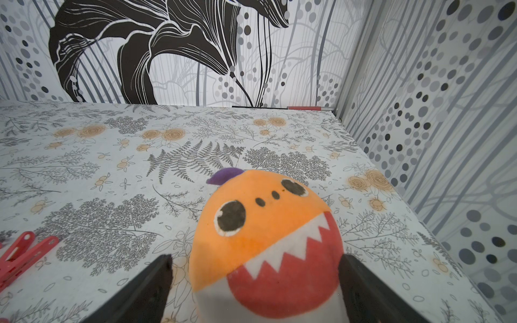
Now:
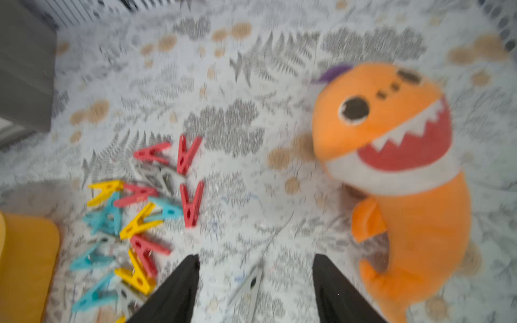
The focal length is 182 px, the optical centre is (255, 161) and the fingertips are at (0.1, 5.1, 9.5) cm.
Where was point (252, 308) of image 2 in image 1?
out of view
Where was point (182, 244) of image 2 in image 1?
out of view
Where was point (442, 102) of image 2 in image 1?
[327, 216]
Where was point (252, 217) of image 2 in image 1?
out of view
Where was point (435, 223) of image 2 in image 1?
out of view
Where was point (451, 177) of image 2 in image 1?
out of view
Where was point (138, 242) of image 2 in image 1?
out of view
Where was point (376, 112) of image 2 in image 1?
[252, 221]
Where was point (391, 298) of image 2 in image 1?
out of view
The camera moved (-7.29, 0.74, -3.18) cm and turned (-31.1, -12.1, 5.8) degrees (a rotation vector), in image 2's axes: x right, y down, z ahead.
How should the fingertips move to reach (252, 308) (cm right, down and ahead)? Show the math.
Same point in image 1: out of view, so can't triangulate
Depth ~ 19.7 cm
Right of the camera ~ -0.4 cm
Down from the camera ~ 14.9 cm
Offset = (right, down, depth) - fingertips = (-0.4, 14.9, 19.7) - (0.1, 5.1, 9.5) = (-0.5, 9.8, 10.2) cm
Between the fingers? no
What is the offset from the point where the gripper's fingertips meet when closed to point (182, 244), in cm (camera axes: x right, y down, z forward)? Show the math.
Same point in image 1: out of view, so can't triangulate
Depth ~ 23.0 cm
Right of the camera ~ -9.2 cm
Down from the camera ~ 9.8 cm
Offset = (right, down, depth) - fingertips = (-9.2, 9.8, 23.0) - (0.1, 5.1, 9.5) = (-9.3, 4.7, 13.5) cm
Between the fingers? no
